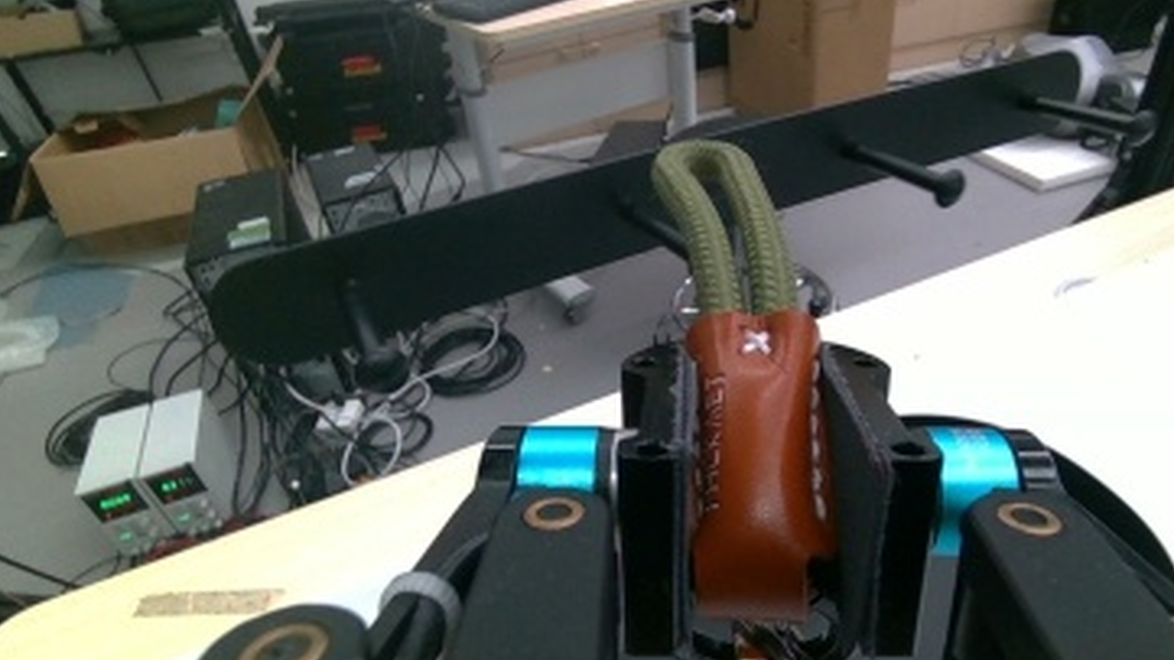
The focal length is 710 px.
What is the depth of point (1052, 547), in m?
0.064
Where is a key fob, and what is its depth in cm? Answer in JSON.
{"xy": [756, 460], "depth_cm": 9.1}
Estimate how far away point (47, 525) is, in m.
1.321
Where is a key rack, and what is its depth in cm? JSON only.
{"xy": [642, 225], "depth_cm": 17.7}
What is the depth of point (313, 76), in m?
2.295
